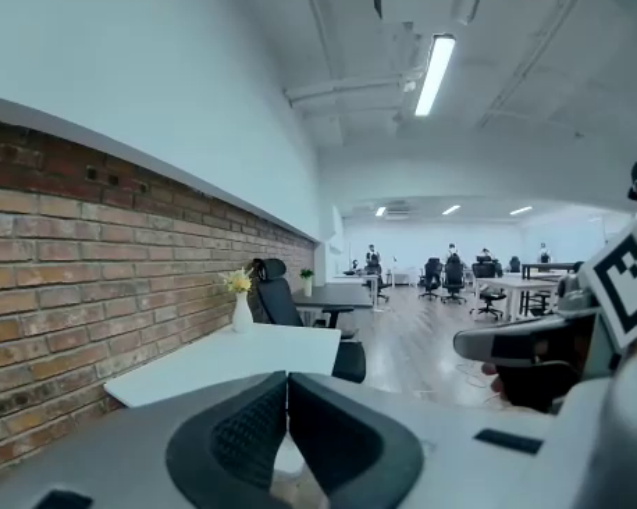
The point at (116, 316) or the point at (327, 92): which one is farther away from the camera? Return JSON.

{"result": "point at (327, 92)"}

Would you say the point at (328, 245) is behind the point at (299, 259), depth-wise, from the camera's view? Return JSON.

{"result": true}

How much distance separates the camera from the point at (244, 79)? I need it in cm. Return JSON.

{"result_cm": 104.7}

